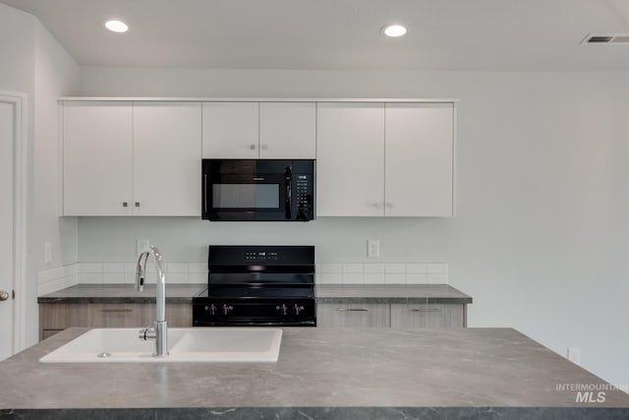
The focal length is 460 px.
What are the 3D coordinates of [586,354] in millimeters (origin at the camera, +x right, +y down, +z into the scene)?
(1976, 1051, 3359)

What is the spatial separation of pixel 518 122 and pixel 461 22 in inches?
40.0

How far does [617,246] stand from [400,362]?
8.91 feet

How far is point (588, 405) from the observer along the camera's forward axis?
1132 millimetres

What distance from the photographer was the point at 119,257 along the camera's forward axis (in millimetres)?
3334

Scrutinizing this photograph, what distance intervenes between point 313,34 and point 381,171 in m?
0.96

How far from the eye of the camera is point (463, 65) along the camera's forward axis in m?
3.26

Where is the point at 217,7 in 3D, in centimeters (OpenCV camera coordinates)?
(-53, -112, 255)

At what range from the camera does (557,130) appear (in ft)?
11.0

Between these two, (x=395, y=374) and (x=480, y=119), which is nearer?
(x=395, y=374)

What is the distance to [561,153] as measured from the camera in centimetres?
335

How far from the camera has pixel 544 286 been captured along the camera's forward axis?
337 centimetres

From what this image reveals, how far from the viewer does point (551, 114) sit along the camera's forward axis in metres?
3.36

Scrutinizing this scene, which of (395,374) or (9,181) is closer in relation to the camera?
(395,374)

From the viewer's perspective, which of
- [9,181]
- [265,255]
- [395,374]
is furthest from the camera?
[265,255]

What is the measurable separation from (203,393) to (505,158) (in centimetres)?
286

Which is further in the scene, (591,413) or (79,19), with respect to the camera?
(79,19)

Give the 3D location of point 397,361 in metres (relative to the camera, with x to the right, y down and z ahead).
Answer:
(0.26, 0.48, 1.47)

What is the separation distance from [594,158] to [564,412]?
2.77 m

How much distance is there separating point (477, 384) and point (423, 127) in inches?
81.2

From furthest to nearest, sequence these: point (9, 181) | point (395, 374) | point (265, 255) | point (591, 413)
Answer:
point (265, 255) > point (9, 181) > point (395, 374) > point (591, 413)

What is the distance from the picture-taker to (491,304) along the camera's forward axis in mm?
3371

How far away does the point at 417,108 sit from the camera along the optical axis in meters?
3.05
